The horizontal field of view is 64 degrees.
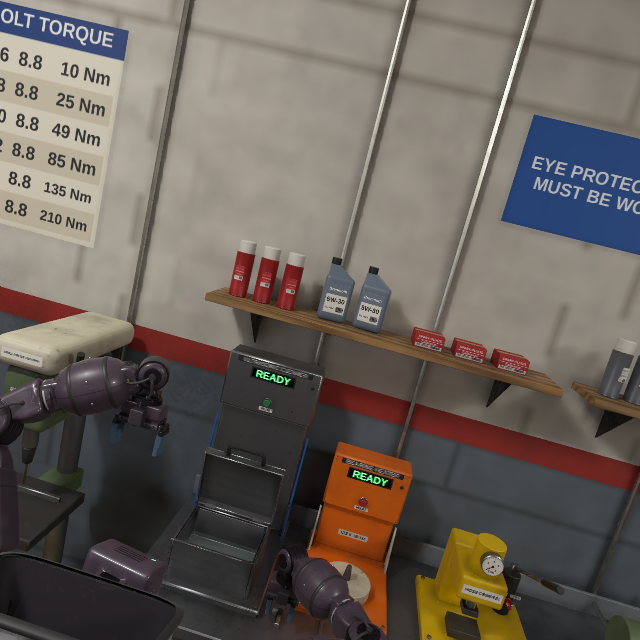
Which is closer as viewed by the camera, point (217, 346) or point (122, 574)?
point (122, 574)

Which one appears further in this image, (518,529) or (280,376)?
(518,529)

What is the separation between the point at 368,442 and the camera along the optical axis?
198.6 cm

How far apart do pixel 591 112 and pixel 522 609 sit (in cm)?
175.6

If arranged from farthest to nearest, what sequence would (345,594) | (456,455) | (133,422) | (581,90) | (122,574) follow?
(456,455) > (581,90) > (345,594) > (133,422) > (122,574)

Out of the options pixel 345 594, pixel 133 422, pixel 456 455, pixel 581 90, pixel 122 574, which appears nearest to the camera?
pixel 122 574

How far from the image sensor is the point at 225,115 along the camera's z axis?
185.7cm

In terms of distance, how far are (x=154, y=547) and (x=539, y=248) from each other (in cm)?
165.8

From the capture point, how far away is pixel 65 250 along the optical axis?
201.9 cm

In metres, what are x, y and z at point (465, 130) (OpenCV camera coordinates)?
(0.498, -0.649, 1.762)

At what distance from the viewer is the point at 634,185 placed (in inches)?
67.62

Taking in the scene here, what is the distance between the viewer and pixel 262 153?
1862 millimetres

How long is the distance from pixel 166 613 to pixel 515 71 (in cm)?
179.8

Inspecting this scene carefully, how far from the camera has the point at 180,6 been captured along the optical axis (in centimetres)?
181.6

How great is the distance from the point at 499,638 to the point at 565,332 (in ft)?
3.404

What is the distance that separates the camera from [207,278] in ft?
6.442

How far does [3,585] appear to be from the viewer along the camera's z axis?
89.1 cm

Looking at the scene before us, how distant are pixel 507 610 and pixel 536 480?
45.9cm

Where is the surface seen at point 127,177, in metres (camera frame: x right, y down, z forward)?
(-0.725, -0.537, 1.940)

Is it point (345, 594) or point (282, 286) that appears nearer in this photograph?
point (345, 594)

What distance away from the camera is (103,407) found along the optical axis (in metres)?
1.137

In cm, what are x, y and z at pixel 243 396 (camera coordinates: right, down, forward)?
(-27.2, 27.2, 183.0)

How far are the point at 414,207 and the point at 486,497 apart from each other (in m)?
1.124
